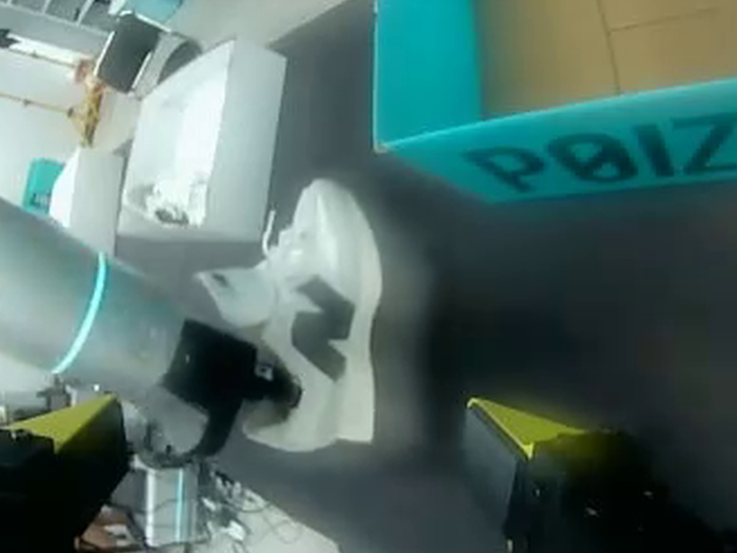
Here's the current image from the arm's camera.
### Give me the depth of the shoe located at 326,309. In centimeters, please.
44.3 cm

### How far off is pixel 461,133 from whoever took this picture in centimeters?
27.2 cm

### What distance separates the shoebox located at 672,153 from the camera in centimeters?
25.1 cm

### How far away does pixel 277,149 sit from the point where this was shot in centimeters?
66.3 cm

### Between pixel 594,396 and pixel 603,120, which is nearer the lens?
pixel 603,120

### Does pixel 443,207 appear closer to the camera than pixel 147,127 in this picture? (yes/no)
yes

